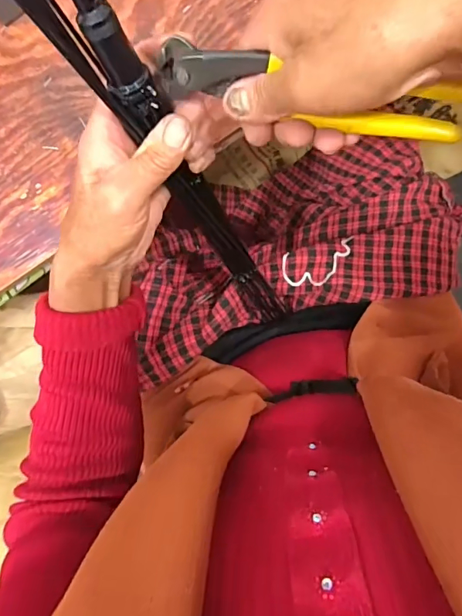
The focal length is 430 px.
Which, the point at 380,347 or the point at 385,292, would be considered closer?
the point at 380,347

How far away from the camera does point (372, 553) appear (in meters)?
0.183

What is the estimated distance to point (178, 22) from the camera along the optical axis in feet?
1.089

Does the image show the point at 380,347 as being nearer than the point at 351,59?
No

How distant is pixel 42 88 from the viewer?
0.347m

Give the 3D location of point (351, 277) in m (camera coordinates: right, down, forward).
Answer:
(0.138, -0.037, 0.487)

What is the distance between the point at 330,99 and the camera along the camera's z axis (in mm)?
179

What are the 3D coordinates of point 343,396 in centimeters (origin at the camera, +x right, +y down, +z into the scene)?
(8.0, 6.1, 31.2)

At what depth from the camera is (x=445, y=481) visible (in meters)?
0.174

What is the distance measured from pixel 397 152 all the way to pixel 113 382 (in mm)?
439

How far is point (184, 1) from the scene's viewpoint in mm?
330

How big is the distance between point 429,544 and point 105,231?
21.2 centimetres

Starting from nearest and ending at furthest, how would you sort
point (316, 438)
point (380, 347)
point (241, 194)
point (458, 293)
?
point (316, 438), point (380, 347), point (241, 194), point (458, 293)

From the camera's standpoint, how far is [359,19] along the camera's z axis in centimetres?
15.5

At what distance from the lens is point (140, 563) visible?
17.9 cm

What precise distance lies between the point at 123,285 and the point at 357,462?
18.7 cm

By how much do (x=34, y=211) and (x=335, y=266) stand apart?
31.6 centimetres

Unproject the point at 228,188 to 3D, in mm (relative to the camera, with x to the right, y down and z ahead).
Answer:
(-4, -215, 755)

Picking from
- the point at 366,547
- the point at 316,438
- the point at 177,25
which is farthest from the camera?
the point at 177,25

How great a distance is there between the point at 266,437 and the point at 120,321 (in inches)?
4.93

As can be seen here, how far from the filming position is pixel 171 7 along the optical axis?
33.1 cm

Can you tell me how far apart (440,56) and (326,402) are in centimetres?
22.3

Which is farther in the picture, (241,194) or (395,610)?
(241,194)
